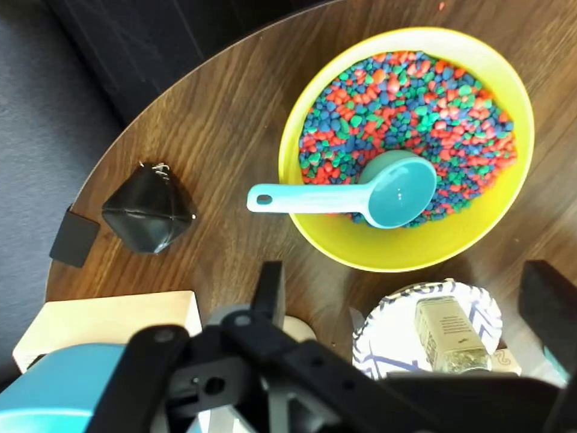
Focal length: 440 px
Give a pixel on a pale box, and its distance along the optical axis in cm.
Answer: [115, 316], 39.3 cm
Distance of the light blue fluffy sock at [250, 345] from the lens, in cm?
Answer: Not visible
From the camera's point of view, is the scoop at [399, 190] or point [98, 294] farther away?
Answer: Point [98, 294]
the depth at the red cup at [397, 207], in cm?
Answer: Red cup not visible
